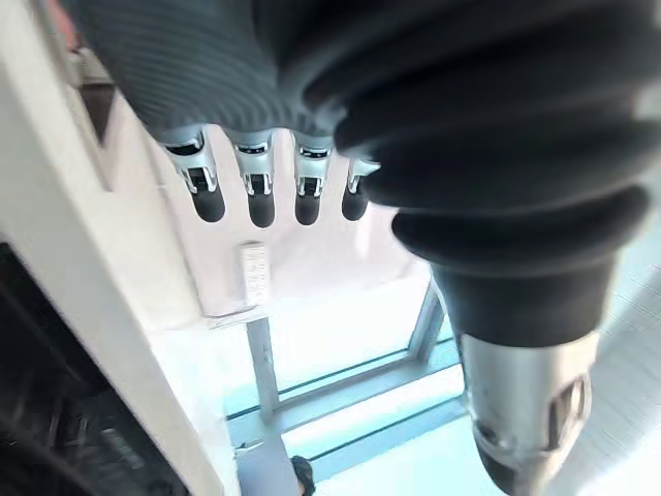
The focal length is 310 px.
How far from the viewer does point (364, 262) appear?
102.6 centimetres

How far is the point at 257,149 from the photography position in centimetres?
15.5

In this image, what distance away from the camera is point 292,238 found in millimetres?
845

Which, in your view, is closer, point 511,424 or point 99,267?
point 511,424

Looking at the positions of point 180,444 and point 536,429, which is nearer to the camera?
point 536,429

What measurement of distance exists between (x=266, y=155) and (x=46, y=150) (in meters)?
0.110

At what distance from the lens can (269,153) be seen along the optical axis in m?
0.163

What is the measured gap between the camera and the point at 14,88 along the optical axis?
14.2 centimetres

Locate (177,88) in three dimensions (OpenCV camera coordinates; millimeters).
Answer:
(-39, -40, 75)

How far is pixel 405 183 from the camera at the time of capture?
61 mm

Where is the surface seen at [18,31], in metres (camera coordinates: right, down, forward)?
(-0.171, -0.120, 0.160)

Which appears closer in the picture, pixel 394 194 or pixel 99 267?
pixel 394 194

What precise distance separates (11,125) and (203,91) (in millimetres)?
133

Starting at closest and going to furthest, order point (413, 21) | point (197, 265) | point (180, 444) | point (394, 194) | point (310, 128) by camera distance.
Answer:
point (413, 21) < point (394, 194) < point (310, 128) < point (180, 444) < point (197, 265)

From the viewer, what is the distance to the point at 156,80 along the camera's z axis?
0.234ft

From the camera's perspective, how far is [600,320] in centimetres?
6.9

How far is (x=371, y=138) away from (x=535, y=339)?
0.053 meters

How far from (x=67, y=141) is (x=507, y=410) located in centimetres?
26.6

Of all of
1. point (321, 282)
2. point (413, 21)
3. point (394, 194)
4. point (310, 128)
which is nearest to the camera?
point (413, 21)

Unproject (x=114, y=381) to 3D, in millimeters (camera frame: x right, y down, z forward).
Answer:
(-156, 87, 217)

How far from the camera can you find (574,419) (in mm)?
77

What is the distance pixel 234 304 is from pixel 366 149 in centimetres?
90.0

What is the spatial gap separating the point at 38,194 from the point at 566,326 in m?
0.215
